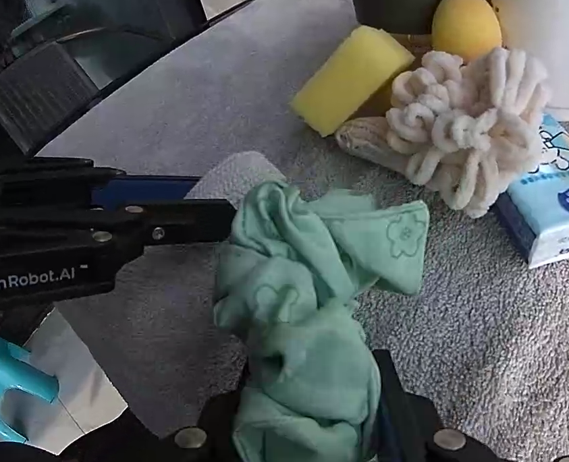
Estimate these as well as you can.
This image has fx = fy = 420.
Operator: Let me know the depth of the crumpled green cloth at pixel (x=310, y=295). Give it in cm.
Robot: around 9.4 cm
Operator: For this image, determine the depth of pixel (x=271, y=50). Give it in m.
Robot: around 0.362 m
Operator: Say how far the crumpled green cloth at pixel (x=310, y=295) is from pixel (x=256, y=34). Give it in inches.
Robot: around 15.2 in
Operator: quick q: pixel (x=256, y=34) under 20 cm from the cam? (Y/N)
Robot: N
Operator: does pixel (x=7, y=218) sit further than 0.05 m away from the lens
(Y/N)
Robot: Y
